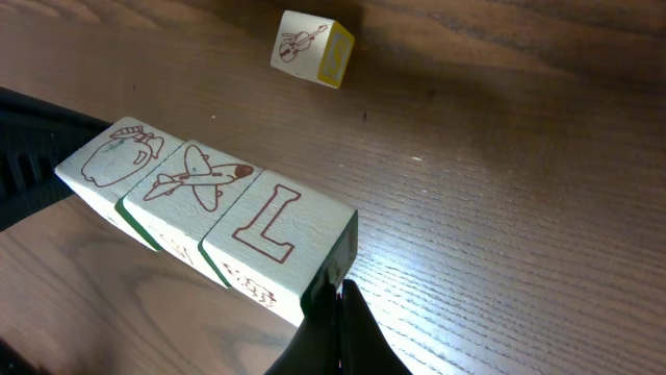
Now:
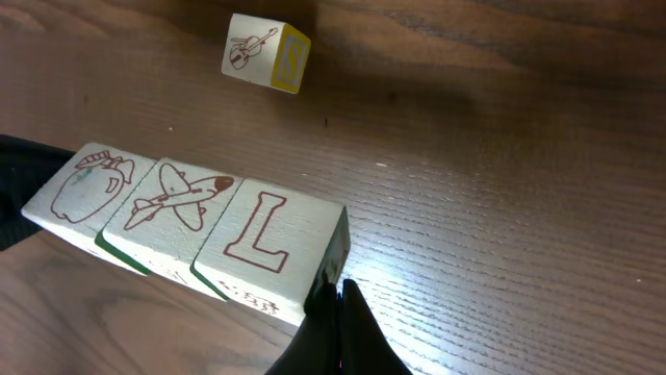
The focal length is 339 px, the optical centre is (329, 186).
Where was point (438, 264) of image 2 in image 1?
[467, 256]
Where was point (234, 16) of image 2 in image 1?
[286, 12]
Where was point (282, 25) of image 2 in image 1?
[331, 22]
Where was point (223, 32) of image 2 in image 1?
[272, 28]
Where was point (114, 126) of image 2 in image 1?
[160, 113]
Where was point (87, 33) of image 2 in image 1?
[139, 25]
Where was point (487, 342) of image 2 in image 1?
[511, 333]
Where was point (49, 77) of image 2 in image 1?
[100, 65]
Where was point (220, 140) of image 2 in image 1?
[260, 129]
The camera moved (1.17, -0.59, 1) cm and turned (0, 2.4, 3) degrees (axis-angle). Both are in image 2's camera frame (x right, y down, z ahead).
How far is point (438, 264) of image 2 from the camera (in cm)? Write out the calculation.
Match in image 1: (467, 256)
Lens distortion: small
Corrected for the turn = (467, 256) rotated by (0, -2.4, -3) degrees = (454, 248)
Parallax in x = 454 - 438 = 16 px
Pixels from centre = 454 - 329 = 125 px
Depth = (focal length · move right - pixels from centre · move ahead) / parallax = (339 · 1.17 - 125 · 1) / 16 = (396.63 - 125) / 16 = 271.63 / 16 = 17.0 cm
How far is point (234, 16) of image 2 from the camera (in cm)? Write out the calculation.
Match in image 1: (286, 12)
Lens distortion: small
Corrected for the turn = (286, 12) rotated by (0, -2.4, -3) degrees = (262, 14)
Parallax in x = 262 - 234 = 28 px
Pixels from centre = 262 - 329 = -67 px
Depth = (focal length · move right - pixels from centre · move ahead) / parallax = (339 · 1.17 - (-67) · 1) / 28 = (396.63 - (-67)) / 28 = 463.63 / 28 = 16.6 cm
